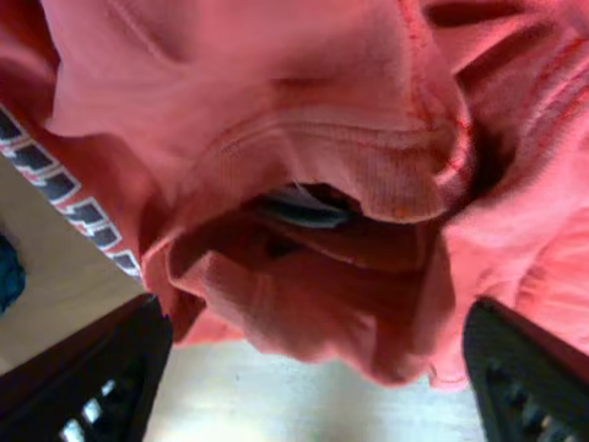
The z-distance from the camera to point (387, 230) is 4.9 in.
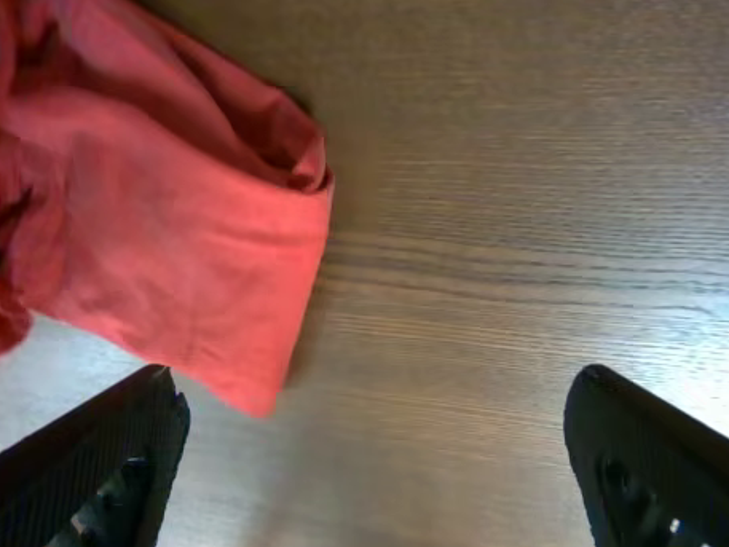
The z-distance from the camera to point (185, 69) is 9.7 in.
